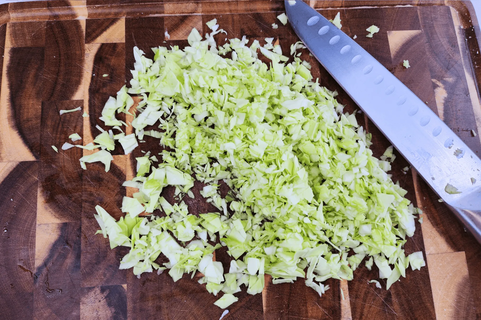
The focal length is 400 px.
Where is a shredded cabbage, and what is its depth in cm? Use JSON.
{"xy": [260, 168], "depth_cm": 29.1}
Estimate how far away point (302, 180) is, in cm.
29.0
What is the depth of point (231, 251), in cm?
30.1
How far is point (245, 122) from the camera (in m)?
0.304
